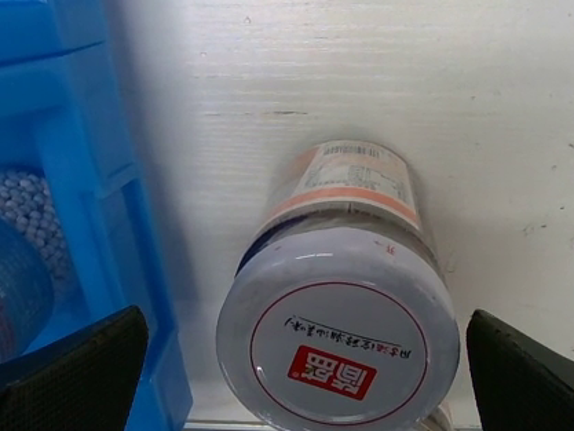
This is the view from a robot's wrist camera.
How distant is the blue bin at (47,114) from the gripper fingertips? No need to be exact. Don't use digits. ninety-two millimetres
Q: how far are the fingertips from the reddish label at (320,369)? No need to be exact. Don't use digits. eighteen millimetres
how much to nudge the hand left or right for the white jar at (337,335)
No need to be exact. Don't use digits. nine millimetres right
